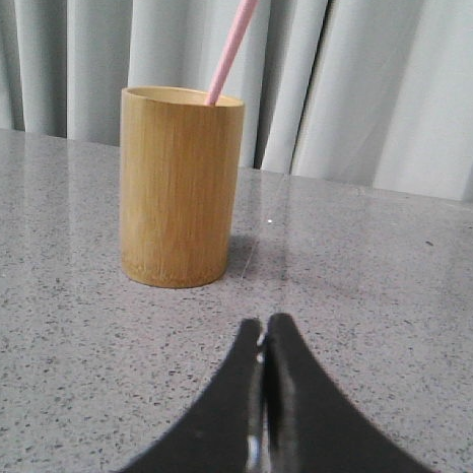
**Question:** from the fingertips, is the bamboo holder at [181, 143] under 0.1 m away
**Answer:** No

